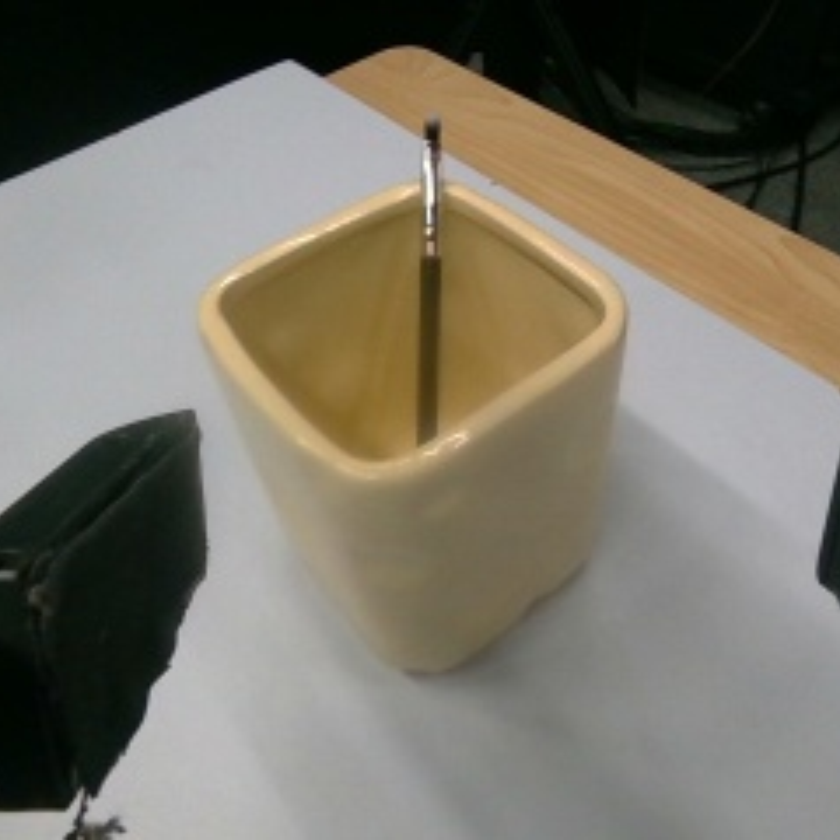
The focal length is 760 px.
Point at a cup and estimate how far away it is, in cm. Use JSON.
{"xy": [432, 509], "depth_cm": 15.8}
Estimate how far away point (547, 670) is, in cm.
23.3
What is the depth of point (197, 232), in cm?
38.7
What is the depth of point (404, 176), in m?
0.405
